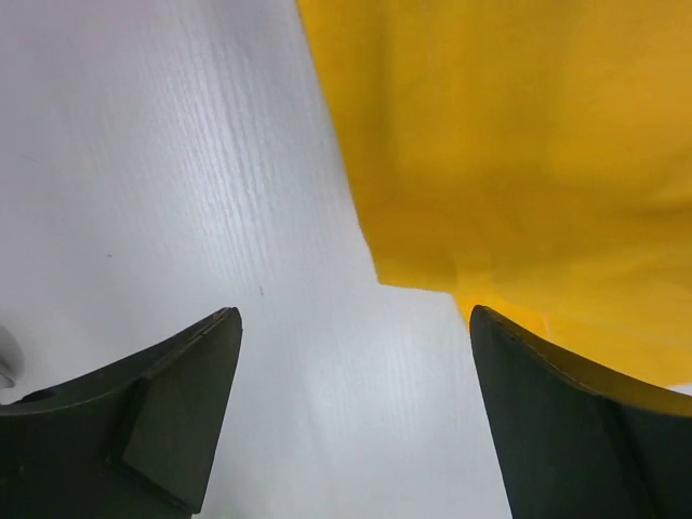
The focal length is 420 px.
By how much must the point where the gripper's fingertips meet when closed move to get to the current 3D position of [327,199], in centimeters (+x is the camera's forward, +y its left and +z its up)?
(4.8, 1.2, 4.8)

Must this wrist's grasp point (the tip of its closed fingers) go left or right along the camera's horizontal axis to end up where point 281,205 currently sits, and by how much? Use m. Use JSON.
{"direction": "left", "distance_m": 0.034}

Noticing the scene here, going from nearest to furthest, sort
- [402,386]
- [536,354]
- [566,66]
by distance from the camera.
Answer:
[536,354] → [566,66] → [402,386]

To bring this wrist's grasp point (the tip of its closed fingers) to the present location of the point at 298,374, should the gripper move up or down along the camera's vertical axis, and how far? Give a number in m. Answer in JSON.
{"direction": "down", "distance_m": 0.053}

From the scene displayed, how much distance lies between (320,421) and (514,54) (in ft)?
0.810

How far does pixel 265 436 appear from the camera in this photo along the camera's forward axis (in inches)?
12.20

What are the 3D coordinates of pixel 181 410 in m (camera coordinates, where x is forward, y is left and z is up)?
(0.098, 0.040, -0.035)

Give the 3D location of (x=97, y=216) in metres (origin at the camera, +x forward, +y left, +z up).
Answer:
(0.217, 0.131, 0.023)

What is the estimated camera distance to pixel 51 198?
213 millimetres

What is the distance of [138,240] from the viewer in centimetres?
22.2

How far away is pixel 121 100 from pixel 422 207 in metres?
0.140

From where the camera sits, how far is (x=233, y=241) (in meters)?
0.216

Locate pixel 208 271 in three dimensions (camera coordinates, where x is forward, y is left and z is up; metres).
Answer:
(0.229, 0.078, -0.006)

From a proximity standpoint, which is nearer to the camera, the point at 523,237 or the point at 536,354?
the point at 536,354

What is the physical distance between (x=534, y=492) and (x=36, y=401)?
0.333ft

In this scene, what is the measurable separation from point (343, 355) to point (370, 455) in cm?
10.6

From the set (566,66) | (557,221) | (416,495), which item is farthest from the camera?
(416,495)

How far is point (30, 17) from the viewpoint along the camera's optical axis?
6.56 inches

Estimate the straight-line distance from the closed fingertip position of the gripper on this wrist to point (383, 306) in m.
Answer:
0.082

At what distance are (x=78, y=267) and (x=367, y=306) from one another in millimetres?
165

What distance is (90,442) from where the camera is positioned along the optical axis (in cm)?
6.6

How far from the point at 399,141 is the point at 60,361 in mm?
274

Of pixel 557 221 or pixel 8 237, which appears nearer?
pixel 557 221

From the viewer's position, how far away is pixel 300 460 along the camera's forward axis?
323 mm

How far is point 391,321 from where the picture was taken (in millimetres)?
235

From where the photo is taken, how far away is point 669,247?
0.191 meters
